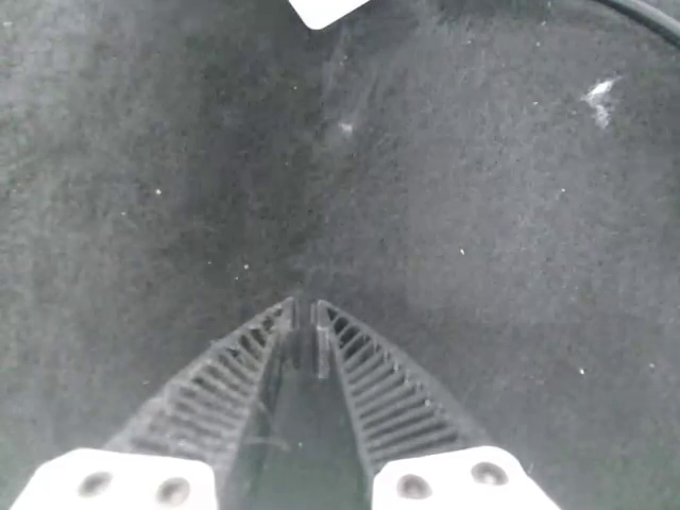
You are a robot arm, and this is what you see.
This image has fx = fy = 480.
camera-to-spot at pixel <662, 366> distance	144 mm.
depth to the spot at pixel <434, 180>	151 mm.
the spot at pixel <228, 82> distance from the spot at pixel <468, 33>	77 mm.
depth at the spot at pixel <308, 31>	155 mm.
